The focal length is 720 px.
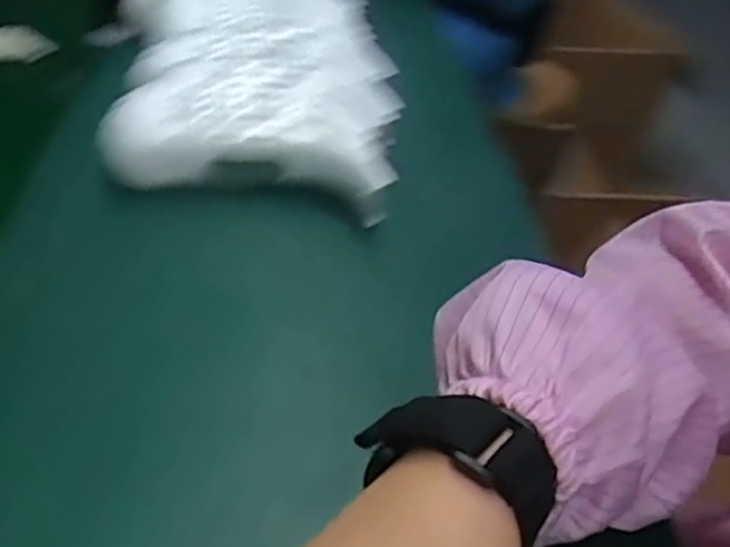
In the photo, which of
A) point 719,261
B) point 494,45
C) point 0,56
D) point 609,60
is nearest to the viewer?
point 719,261

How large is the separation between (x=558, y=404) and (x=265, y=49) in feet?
1.59

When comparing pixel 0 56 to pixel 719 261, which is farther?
pixel 0 56

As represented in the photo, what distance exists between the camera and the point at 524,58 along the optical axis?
1.48 m

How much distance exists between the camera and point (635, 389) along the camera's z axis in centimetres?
23.4

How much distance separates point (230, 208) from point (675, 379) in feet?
1.18

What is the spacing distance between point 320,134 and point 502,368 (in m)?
0.34

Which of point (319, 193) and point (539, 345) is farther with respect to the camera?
point (319, 193)

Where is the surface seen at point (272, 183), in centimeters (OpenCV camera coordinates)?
(-7.0, -6.8, 53.6)

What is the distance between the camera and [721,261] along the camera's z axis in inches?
11.86

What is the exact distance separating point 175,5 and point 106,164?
244mm

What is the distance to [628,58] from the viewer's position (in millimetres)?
1662

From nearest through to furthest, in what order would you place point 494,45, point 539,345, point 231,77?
point 539,345
point 231,77
point 494,45

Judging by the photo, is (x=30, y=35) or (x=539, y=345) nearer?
(x=539, y=345)

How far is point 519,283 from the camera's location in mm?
267

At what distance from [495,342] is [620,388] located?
0.04 meters

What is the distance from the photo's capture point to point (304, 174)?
0.54 metres

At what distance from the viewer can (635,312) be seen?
0.27 meters

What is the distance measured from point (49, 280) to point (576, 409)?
1.257ft

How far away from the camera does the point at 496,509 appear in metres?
0.20

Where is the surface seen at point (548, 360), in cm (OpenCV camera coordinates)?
(6.1, 2.9, 24.4)

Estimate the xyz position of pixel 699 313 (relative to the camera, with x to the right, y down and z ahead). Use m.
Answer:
(0.130, 0.015, 0.292)

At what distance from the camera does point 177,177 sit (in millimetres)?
527
